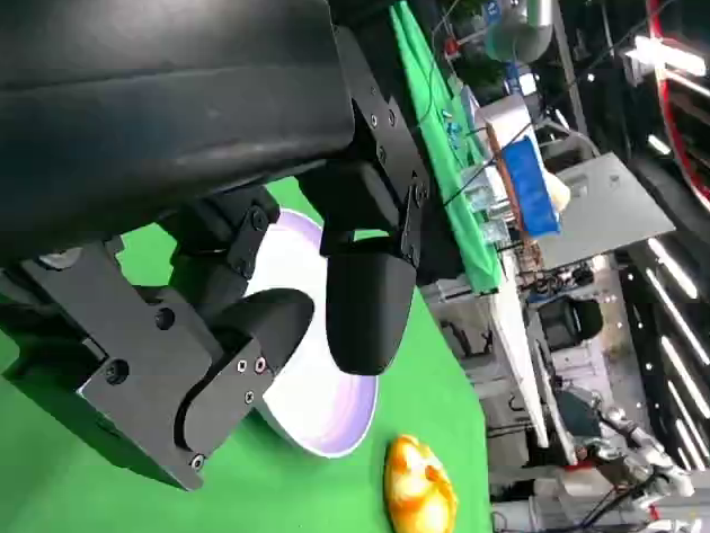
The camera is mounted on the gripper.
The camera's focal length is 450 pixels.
> Tell me the distance from the viewpoint to the bread located at (419, 487). Roughly is fine. Write numbers in words.
Forty-one centimetres
> Can you tell how far the spot at pixel (543, 179) is from the camera? Roughly is fine. Write numbers in words.
One hundred centimetres
> What's the distance from my viewpoint to the spot at pixel (506, 511)? Roughly is fine. Write numbers in words.
Two hundred thirty-five centimetres
> How big is the depth gap between the spot at pixel (608, 202) and the spot at pixel (141, 483)? Roughly is fine. Write numbers in words.
One hundred twenty-four centimetres
